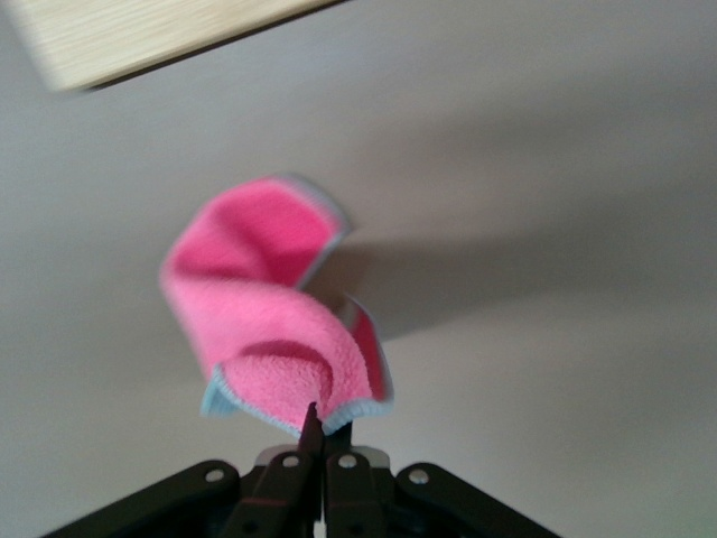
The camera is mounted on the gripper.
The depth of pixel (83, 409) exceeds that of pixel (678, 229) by 0.102m.
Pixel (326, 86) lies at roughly 0.250m from the camera.
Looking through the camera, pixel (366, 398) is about 0.140m away.
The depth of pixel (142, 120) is 0.266m.
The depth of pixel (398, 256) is 0.287m.
